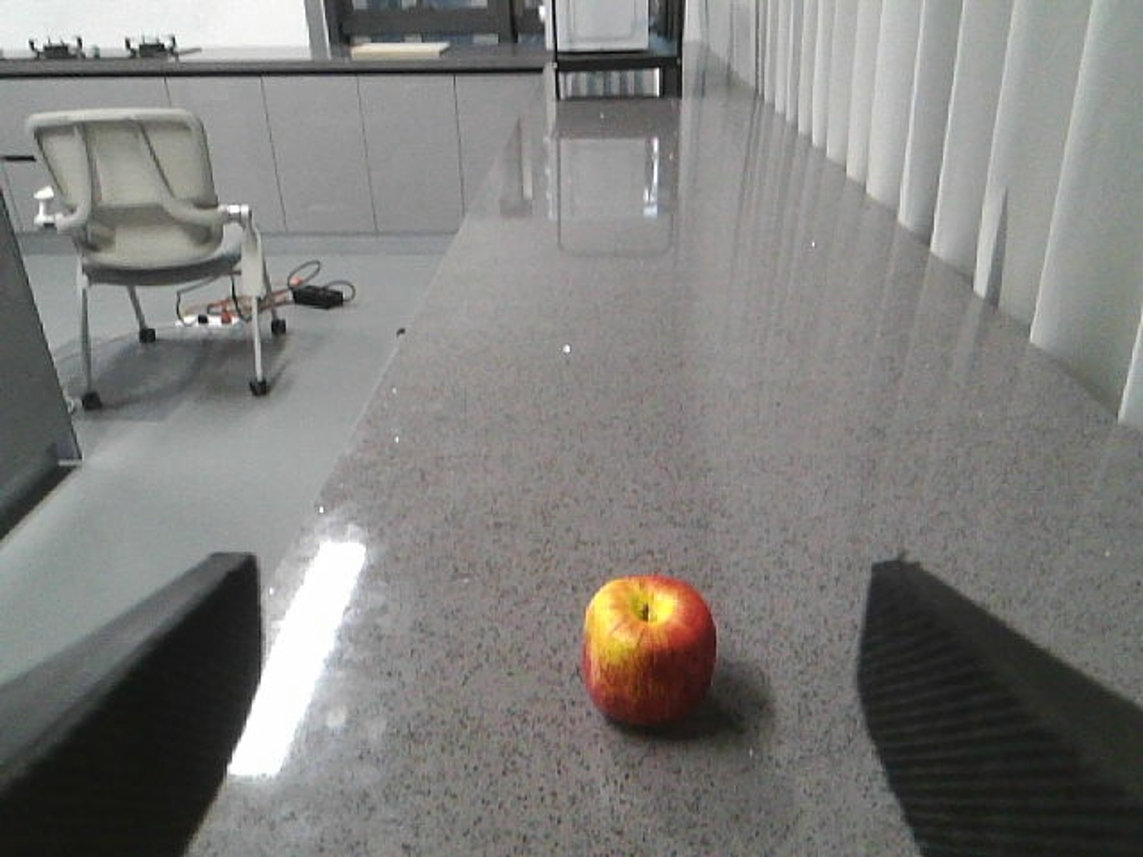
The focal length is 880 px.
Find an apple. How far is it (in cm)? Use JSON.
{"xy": [649, 625], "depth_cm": 44.3}
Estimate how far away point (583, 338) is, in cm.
95.2
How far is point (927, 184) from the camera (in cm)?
124.9
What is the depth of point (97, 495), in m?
2.264
